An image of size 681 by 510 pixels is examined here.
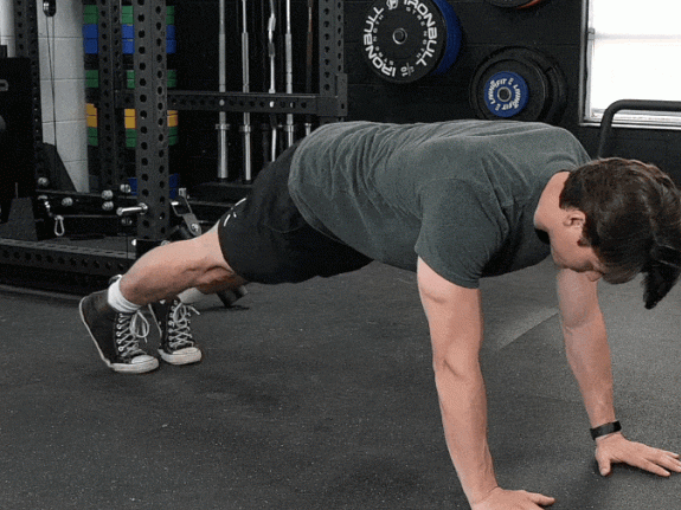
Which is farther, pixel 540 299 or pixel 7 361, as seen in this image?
pixel 540 299

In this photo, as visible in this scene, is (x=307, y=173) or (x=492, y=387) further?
(x=492, y=387)

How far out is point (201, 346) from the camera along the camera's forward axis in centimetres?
315

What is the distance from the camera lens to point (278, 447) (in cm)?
232

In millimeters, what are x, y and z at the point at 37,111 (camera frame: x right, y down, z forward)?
(-1441, -683, 5197)

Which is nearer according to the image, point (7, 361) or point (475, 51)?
point (7, 361)

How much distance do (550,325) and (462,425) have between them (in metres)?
1.71

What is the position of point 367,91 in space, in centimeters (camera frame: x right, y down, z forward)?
(14, -86, 558)

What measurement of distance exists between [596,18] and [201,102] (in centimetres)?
190

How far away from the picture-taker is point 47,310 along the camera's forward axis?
141 inches

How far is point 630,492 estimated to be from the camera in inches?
80.7

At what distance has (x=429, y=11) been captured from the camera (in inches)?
198

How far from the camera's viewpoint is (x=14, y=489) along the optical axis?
2.10 meters

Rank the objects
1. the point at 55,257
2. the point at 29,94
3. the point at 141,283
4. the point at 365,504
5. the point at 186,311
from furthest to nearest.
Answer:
the point at 29,94
the point at 55,257
the point at 186,311
the point at 141,283
the point at 365,504

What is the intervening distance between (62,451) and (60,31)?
3.72 meters

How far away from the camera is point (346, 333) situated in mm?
3313

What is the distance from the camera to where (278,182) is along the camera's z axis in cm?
221

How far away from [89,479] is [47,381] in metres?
0.71

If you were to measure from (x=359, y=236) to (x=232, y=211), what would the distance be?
43 centimetres

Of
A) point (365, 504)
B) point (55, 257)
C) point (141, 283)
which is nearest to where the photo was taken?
point (365, 504)

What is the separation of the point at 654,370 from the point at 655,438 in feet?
1.86

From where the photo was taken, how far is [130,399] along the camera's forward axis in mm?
2660

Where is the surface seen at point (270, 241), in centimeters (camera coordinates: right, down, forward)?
(-14, -3, 222)
